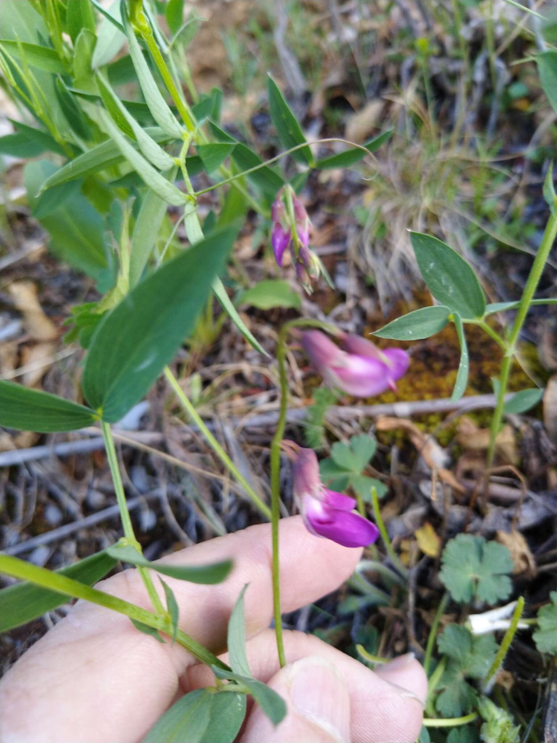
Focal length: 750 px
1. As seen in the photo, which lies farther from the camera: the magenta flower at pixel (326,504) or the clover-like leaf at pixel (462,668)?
The clover-like leaf.
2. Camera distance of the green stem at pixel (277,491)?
15.1 cm.
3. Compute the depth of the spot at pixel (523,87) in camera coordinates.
31.6 cm.
